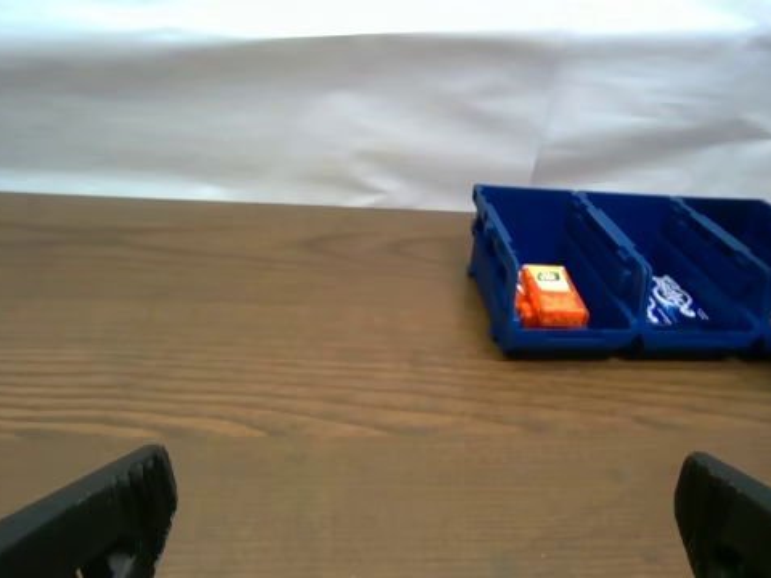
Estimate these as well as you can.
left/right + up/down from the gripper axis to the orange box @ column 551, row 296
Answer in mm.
right by 85 mm, down by 105 mm
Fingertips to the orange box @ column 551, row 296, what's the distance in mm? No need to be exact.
314 mm
